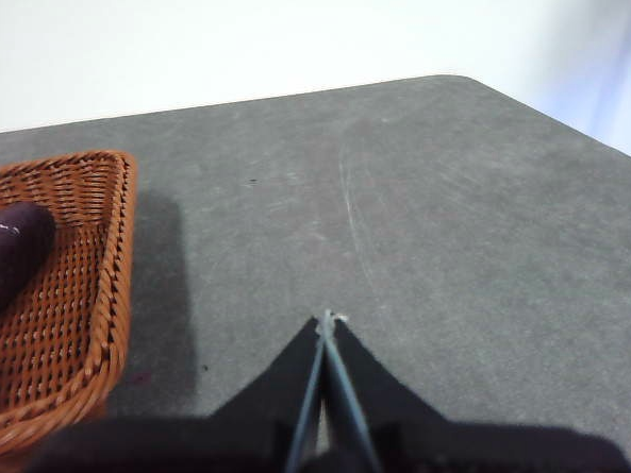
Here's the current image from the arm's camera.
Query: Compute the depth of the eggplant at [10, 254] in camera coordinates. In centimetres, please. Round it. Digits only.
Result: 32
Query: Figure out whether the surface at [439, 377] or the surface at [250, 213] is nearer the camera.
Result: surface at [439, 377]
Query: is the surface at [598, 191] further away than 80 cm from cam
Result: no
